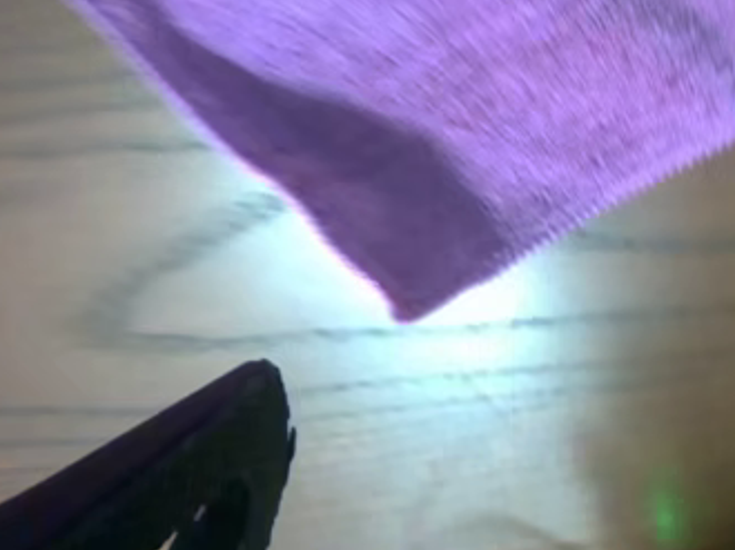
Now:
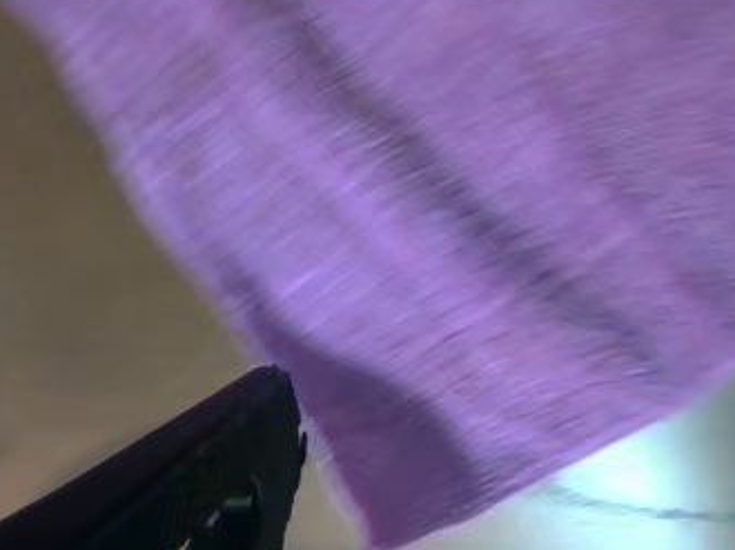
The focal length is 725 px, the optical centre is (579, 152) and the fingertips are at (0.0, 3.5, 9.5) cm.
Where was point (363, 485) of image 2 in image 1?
[361, 247]
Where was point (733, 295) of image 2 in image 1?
out of view
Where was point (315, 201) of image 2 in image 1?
out of view
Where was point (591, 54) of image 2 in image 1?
out of view
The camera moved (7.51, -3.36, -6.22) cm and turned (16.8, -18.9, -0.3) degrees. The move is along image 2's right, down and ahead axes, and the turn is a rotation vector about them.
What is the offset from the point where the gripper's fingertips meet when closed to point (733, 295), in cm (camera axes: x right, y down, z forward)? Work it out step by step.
Same point in image 1: out of view, so can't triangulate
Estimated depth ≈ 21.7 cm
Right of the camera = (x − centre x) × depth ÷ focal length = (733 − 579) × 21.7 ÷ 725 = 4.6 cm
Down from the camera = (y − centre y) × depth ÷ focal length = (295 − 152) × 21.7 ÷ 725 = 4.3 cm
From the fingertips = (right, down, depth) − fingertips = (4.6, 4.3, 21.7) − (0.0, 3.5, 9.5) = (4.6, 0.8, 12.2) cm
If I closed now, would that point be between the fingertips? no
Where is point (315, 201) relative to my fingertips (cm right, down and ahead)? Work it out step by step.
Same point in image 1: out of view, so can't triangulate
Estimated depth ≈ 25.0 cm
Right of the camera = (x − centre x) × depth ÷ focal length = (315 − 579) × 25.0 ÷ 725 = -9.1 cm
Down from the camera = (y − centre y) × depth ÷ focal length = (201 − 152) × 25.0 ÷ 725 = 1.7 cm
From the fingertips = (right, down, depth) − fingertips = (-9.1, 1.7, 25.0) − (0.0, 3.5, 9.5) = (-9.1, -1.8, 15.5) cm
If I closed now, would that point be between the fingertips? no
